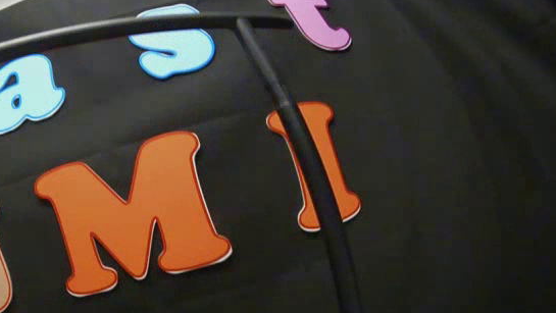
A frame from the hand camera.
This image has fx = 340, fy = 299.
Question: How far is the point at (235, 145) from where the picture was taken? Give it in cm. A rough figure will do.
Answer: 72 centimeters

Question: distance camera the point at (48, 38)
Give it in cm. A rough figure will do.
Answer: 19 centimeters

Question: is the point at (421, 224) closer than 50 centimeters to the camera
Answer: nope

